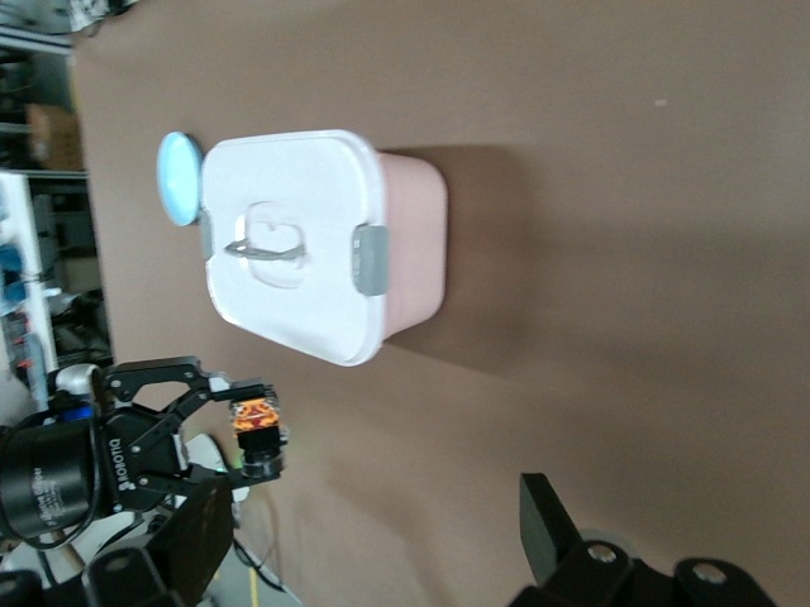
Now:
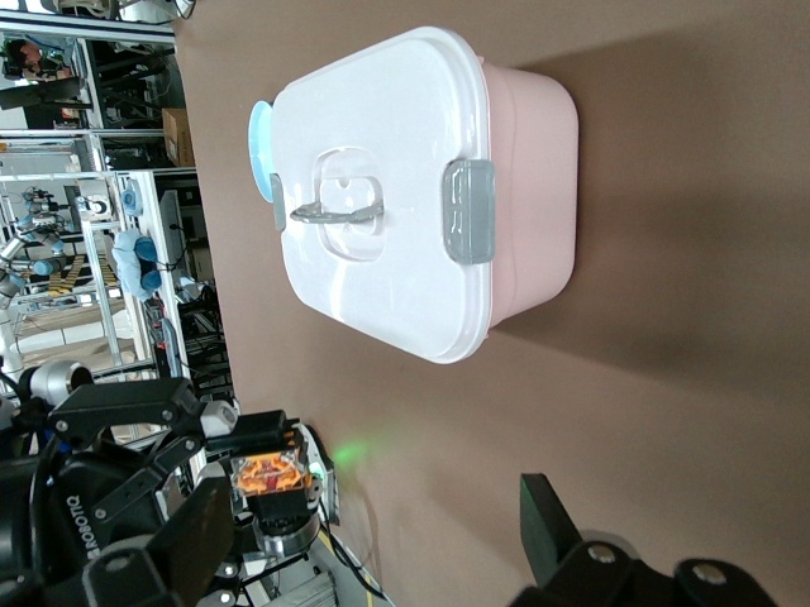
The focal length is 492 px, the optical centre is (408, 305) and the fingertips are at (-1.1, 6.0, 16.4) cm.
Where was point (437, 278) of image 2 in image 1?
[346, 304]
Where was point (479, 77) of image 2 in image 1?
[379, 171]
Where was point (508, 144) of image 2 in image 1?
[398, 214]
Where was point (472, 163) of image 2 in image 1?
[373, 228]
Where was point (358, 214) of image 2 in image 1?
[287, 254]
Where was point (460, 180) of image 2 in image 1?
[364, 238]
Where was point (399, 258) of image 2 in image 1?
[316, 288]
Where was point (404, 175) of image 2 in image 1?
[322, 228]
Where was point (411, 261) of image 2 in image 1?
[327, 291]
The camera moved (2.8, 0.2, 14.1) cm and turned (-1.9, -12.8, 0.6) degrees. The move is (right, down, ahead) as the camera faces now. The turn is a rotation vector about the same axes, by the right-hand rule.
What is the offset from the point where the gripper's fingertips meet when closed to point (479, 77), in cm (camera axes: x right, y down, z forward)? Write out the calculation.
Same point in image 1: (379, 171)
Lens distortion: small
Corrected for the turn = (379, 171) rotated by (1.9, 12.8, -0.6) degrees = (488, 151)
Disparity in y = 151 − 77 = 74 px
Pixels from centre = 151 − 305 = -154 px
Depth = (focal length × move down − pixels from centre × move ahead) / disparity = (492 × 0.2 − (-154) × 14.1) / 74 = (98.4 − (-2171.4)) / 74 = 2269.8 / 74 = 30.7 cm
Right of the camera ≈ 4.5 cm
Down from the camera ≈ -14.4 cm
From the fingertips = (right, down, depth) − fingertips = (4.5, -14.4, 30.7) − (-1.1, 6.0, 16.4) = (5.6, -20.4, 14.3) cm
Between the fingers? no
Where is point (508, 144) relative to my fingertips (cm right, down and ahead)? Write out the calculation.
Same point in image 1: (398, 214)
Lens distortion: small
Corrected for the turn = (398, 214) rotated by (1.9, 12.8, -0.6) degrees = (509, 194)
Disparity in y = 194 − 144 = 50 px
Pixels from centre = 194 − 305 = -111 px
Depth = (focal length × move down − pixels from centre × move ahead) / disparity = (492 × 0.2 − (-111) × 14.1) / 50 = (98.4 − (-1565.1)) / 50 = 1663.5 / 50 = 33.3 cm
Right of the camera = (x − centre x) × depth / focal length = (508 − 408) × 33.3 / 492 = 6.8 cm
Down from the camera = (y − centre y) × depth / focal length = (144 − 305) × 33.3 / 492 = -10.9 cm
From the fingertips = (right, down, depth) − fingertips = (6.8, -10.9, 33.3) − (-1.1, 6.0, 16.4) = (7.9, -16.9, 16.9) cm
Between the fingers? no
